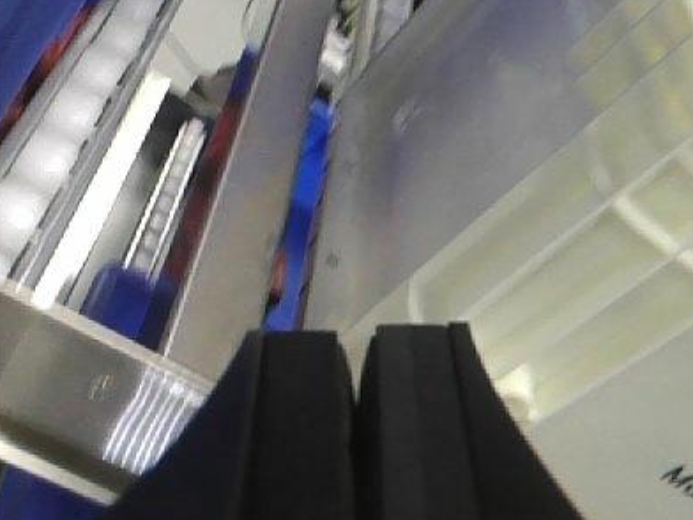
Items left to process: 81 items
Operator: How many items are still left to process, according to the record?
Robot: There are 81 items left to process.
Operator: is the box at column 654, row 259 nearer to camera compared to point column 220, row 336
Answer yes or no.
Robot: yes
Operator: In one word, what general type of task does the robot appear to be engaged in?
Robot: Handling
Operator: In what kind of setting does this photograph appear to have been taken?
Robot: An industrial conveyor area
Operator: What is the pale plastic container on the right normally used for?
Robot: Holding and carrying items
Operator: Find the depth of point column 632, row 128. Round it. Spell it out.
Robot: twenty-six centimetres
